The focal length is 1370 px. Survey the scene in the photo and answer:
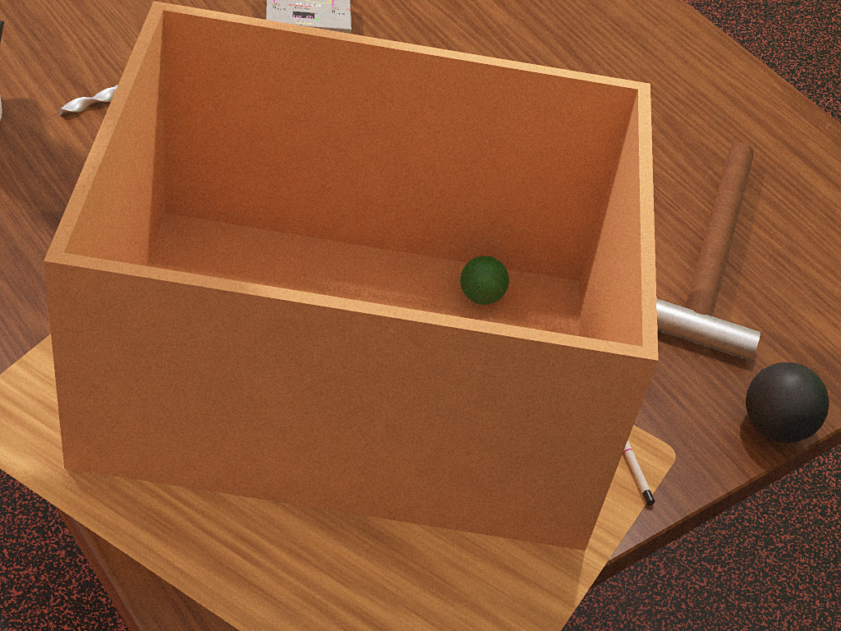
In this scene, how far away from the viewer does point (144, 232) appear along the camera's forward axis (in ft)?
3.779

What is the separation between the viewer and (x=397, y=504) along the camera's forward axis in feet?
3.366

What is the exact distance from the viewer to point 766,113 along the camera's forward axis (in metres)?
1.461

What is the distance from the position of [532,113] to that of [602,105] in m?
0.057

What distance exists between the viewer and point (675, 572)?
75.36 inches

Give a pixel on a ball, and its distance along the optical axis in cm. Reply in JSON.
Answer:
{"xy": [787, 402], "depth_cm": 109.9}

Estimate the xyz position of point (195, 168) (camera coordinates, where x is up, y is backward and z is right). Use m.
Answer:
(0.128, -1.192, -0.196)

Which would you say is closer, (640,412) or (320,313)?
(320,313)

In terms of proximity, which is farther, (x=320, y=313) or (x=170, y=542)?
(x=170, y=542)

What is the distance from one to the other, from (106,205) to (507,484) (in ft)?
1.158

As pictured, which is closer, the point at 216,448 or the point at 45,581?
the point at 216,448

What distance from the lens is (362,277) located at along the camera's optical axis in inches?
47.64

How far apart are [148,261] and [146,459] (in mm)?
233

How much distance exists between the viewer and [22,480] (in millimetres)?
1022

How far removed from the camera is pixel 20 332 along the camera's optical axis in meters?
1.121

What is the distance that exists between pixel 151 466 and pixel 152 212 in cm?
25.1

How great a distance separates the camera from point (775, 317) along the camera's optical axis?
4.093ft

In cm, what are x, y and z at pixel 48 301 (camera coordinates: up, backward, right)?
(0.9, -90.3, -24.5)
